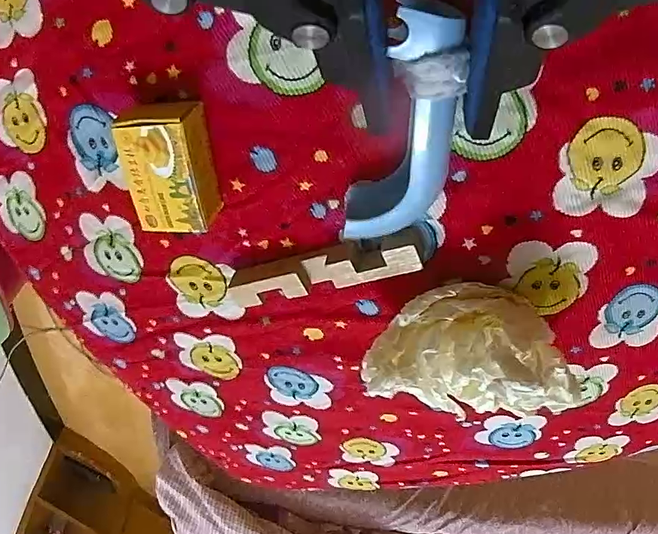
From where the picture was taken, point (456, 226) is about 14.7 cm away.
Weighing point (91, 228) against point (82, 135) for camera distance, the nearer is point (82, 135).
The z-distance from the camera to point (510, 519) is 69.1 cm.
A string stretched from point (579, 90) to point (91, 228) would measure 19.3 cm.
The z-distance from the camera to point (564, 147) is 12.0 cm.
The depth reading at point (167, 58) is 12.9 cm.
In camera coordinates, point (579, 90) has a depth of 10.7 cm.
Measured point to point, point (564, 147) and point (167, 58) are 12.5 cm apart.
